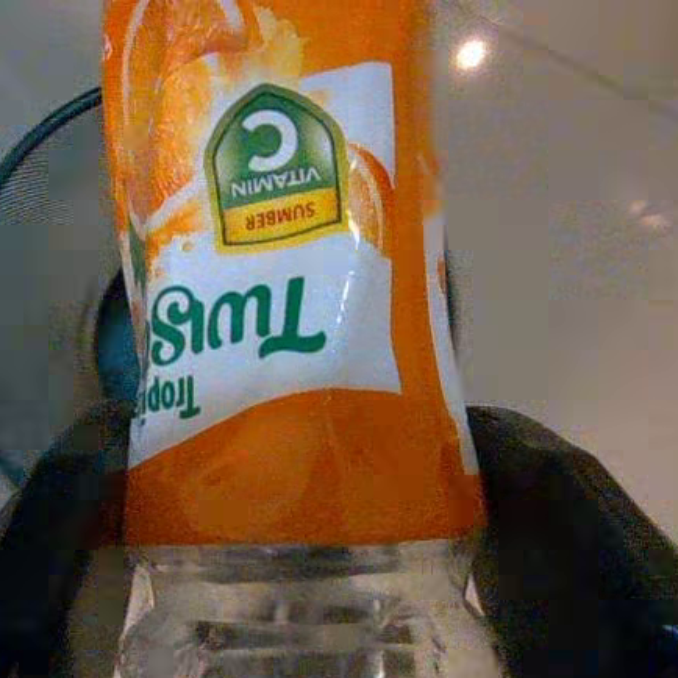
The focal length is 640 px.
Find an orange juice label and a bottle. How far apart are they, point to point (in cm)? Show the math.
Orange juice label: at (299, 417), depth ≈ 7.6 cm
Bottle: at (305, 508), depth ≈ 7.6 cm
Difference in the image plane ≈ 1.1 cm
Depth difference = 7.6 − 7.6 = 0.0 cm
Total distance = √(difference in the image plane² + depth difference²) = √(1.1² + 0.0²) = 1.1 cm
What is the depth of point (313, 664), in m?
0.079
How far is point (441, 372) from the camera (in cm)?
8.0
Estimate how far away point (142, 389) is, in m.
0.084
